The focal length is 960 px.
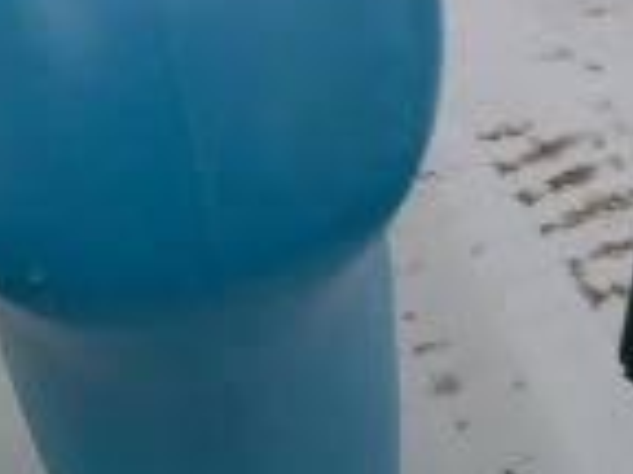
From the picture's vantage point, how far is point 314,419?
0.10 m

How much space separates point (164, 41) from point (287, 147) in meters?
0.01

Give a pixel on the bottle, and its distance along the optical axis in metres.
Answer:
[151,116], 0.063 metres

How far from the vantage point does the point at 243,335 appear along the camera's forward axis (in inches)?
3.04

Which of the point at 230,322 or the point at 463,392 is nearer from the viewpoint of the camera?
the point at 230,322

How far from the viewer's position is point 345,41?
6.8cm

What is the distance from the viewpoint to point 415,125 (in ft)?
0.24

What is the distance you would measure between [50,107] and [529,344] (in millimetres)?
185

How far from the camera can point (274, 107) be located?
0.07m

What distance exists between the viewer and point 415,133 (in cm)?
7.4

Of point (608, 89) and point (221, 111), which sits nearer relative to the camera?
point (221, 111)

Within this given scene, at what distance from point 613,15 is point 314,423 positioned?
243 mm

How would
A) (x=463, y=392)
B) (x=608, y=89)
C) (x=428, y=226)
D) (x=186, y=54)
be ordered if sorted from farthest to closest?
(x=608, y=89), (x=428, y=226), (x=463, y=392), (x=186, y=54)

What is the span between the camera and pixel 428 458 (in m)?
0.21

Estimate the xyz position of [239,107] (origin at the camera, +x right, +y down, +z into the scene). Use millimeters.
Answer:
(-5, -9, 65)

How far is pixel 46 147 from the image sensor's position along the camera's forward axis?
0.06m

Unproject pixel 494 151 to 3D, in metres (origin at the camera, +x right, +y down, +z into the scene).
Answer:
(0.046, -0.024, 0.272)
